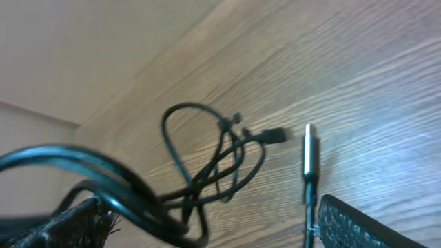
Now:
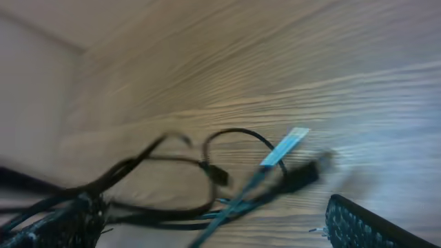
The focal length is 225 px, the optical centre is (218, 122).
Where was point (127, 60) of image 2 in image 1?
[120, 125]
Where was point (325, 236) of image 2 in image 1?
[317, 236]
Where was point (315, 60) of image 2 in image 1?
[275, 94]
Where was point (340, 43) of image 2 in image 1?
[290, 78]
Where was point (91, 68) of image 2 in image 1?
[87, 139]
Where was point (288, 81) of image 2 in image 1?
[259, 114]
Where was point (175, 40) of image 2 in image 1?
[161, 101]
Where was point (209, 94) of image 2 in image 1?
[197, 138]
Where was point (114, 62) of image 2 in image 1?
[108, 129]
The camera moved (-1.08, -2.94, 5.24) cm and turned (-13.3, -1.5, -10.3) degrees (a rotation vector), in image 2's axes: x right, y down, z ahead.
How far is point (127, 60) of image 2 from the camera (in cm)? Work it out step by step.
Match in image 1: (120, 125)
Lens distortion: small
With the camera's turn undone = (120, 125) rotated by (13.3, 1.5, 10.3) degrees = (130, 55)
Parallax in y = 55 − 60 = -5 px, too small to triangulate
Depth by eye ≈ 67.1 cm
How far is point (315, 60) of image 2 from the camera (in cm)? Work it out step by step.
Match in image 1: (275, 94)
Lens distortion: small
With the camera's turn undone = (275, 94) rotated by (13.3, 1.5, 10.3) degrees = (294, 50)
Parallax in x = 294 − 315 = -21 px
Pixels from centre = 294 − 218 = 76 px
Depth = (focal length × move right − pixels from centre × move ahead) ÷ parallax = (225 × (-1.08) − 76 × 5.24) ÷ (-21) = (-243 − 398.24) ÷ (-21) = -641.24 ÷ (-21) = 30.5 cm
